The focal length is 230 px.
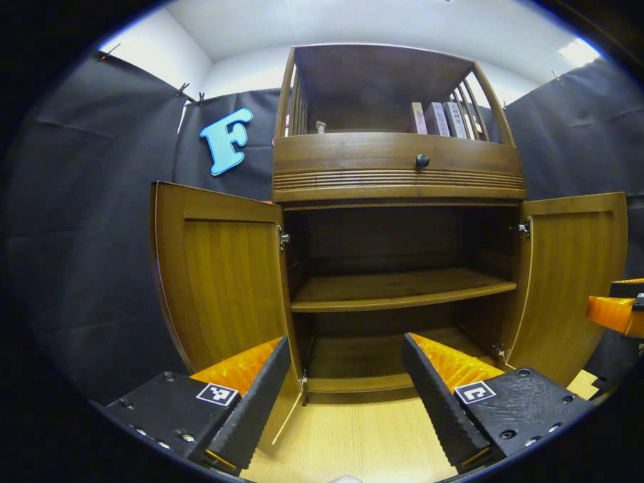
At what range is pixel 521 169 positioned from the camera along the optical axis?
1.122 feet

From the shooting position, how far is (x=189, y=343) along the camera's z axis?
158 mm

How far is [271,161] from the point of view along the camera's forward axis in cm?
84.4

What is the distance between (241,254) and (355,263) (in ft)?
1.692

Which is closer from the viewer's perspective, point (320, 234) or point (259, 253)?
point (259, 253)

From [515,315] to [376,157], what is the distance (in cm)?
51.9

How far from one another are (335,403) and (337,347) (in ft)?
0.808

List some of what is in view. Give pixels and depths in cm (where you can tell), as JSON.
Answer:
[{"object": "small round black knob", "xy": [422, 161], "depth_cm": 35.4}, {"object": "pale wood floor", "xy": [353, 443]}]

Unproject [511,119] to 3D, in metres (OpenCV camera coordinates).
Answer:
(1.005, -0.780, 0.744)

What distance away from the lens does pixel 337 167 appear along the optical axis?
1.260ft

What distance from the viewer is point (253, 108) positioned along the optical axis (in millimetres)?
830

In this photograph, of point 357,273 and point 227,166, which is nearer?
point 357,273

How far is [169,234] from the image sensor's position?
0.153 meters

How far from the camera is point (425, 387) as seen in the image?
0.086m

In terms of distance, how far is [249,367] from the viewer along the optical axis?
0.343 ft

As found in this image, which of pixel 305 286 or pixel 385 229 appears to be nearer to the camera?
pixel 305 286

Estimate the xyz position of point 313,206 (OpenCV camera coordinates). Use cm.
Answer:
(-1.6, -7.1, 39.8)

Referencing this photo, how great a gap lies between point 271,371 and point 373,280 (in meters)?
0.509
